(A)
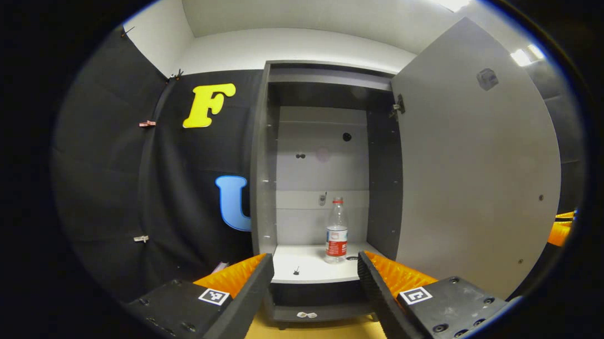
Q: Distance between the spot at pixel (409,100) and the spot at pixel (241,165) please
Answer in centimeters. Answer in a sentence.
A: They're about 75.6 cm apart.
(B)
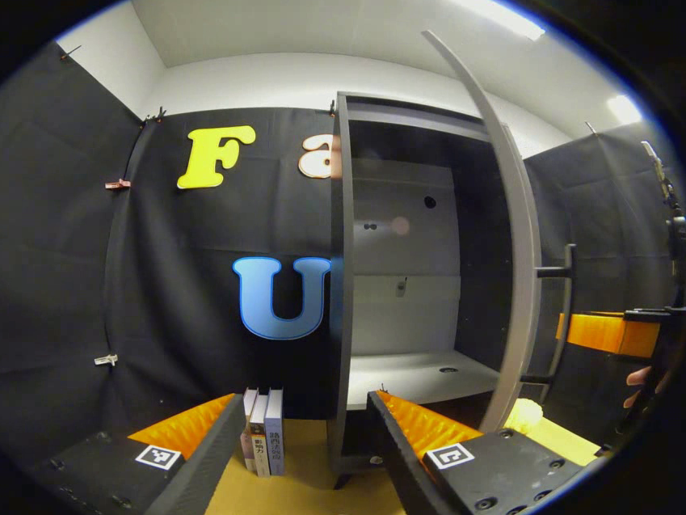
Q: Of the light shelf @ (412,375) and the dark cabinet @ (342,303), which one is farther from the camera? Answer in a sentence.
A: The light shelf sits farther back.
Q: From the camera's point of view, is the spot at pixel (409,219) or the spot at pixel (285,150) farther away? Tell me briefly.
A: The spot at pixel (285,150), I'd say.
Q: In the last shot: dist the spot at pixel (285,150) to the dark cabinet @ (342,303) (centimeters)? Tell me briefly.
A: approx 76.4 cm
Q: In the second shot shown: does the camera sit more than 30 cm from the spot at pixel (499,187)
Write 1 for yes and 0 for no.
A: 1
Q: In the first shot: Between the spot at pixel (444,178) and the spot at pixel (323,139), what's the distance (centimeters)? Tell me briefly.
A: Best guess: 48.3 cm.
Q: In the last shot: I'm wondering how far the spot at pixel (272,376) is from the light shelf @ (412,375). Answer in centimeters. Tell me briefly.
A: Close to 50.2 cm.
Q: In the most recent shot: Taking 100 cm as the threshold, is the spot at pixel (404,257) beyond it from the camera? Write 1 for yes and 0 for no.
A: 0
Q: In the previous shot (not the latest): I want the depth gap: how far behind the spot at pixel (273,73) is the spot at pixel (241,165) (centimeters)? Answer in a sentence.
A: My estimate is 41.7 cm.
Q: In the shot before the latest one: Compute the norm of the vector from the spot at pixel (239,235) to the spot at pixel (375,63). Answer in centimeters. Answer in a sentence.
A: It comes to 161.3 cm.
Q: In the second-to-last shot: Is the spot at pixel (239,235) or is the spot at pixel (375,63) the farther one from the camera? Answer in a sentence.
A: The spot at pixel (375,63) is further away.
